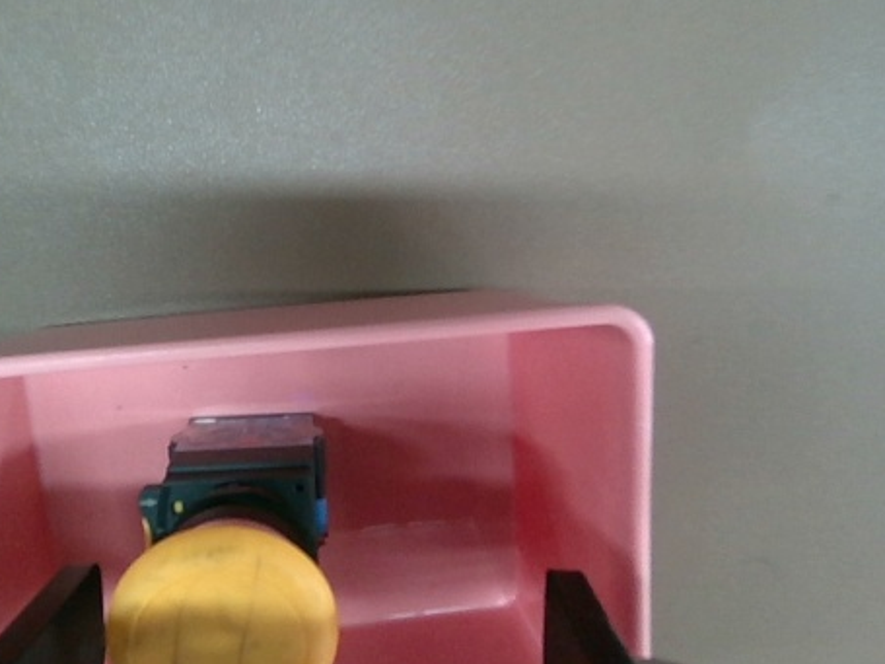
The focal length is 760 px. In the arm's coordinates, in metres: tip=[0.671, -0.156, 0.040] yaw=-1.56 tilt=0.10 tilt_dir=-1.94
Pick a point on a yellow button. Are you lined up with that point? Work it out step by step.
Yellow button: pixel (224, 633)
Going straight down, the gripper lands at: (326, 518)
Gap right in the picture: about -0.018 m
Gap up in the picture: about 0.016 m (as if seen from straight overhead; perspective puts the point's pixel below the landing spot)
Picture right, in the arm's axes = (cos(yaw), sin(yaw)) = (cos(-1.56), sin(-1.56)) = (0.011, -1.000)
Picture up, in the arm's axes = (-sin(yaw), cos(yaw)) = (1.000, 0.011)
Move = gap right * picture right + gap up * picture up = -0.018 * (0.011, -1.000) + 0.016 * (1.000, 0.011) = (0.016, 0.018) m
New position = tip + move = (0.671, -0.156) + (0.016, 0.018) = (0.687, -0.138) m
Distance to move = sqrt(0.016^2 + 0.018^2) = 0.024 m
Lined up (within 0.02 m)? 0.024 >= 0.02, so no
